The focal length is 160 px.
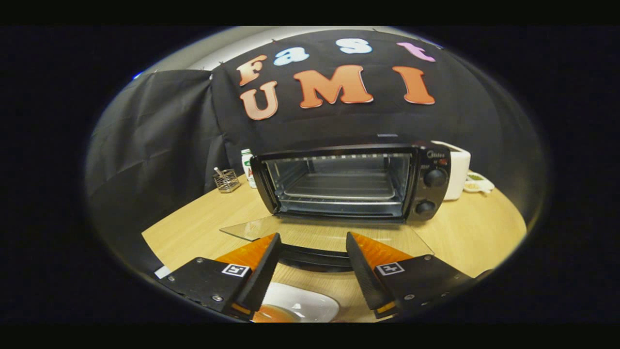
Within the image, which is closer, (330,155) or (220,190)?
(330,155)

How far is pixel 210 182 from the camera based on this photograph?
117.5 cm

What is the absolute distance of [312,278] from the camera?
0.22 metres

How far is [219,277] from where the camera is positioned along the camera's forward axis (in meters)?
0.06

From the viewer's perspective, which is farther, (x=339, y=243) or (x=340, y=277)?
(x=339, y=243)

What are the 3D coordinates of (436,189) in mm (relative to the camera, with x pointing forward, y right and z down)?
(228, 223, 18)

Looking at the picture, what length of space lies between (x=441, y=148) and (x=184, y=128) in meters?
1.50

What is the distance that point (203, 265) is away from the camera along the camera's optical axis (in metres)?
0.07

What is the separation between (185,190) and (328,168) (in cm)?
116.4

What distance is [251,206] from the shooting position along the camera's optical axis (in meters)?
0.54

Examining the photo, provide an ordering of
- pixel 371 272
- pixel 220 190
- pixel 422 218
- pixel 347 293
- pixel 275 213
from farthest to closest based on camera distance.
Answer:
1. pixel 220 190
2. pixel 275 213
3. pixel 422 218
4. pixel 347 293
5. pixel 371 272

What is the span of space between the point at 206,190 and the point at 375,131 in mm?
1389

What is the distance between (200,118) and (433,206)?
5.186 ft

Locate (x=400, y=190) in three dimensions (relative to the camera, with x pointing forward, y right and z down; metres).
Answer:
(0.303, 0.184, 0.024)

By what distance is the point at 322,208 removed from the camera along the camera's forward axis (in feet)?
1.20

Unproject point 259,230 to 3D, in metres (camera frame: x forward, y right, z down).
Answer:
(0.383, -0.146, 0.150)

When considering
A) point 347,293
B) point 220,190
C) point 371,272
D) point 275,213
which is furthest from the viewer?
point 220,190

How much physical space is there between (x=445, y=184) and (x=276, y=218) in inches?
16.54

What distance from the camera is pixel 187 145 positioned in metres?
0.95

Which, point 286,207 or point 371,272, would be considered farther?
point 286,207

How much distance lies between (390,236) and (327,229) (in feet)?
0.47

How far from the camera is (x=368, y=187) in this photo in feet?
1.28

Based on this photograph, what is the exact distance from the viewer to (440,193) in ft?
0.76
